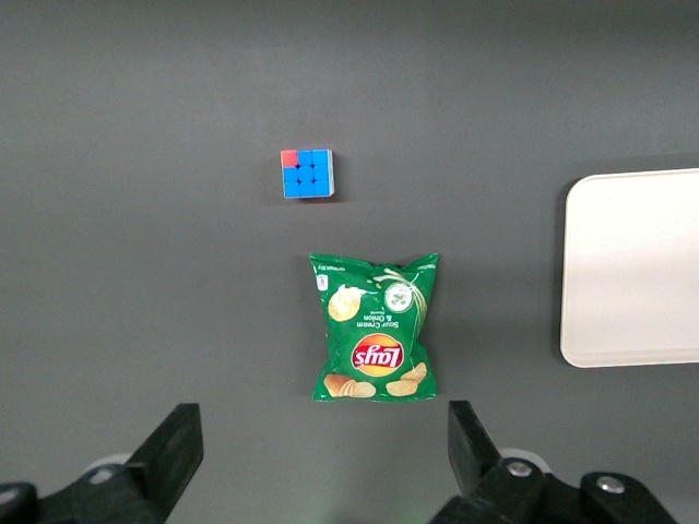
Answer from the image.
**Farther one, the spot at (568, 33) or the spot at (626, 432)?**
spot at (626, 432)

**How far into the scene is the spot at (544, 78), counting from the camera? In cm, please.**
51.1

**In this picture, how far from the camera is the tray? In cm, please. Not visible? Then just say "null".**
55.8

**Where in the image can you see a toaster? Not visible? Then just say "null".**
null

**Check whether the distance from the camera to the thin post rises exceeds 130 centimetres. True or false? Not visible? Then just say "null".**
null

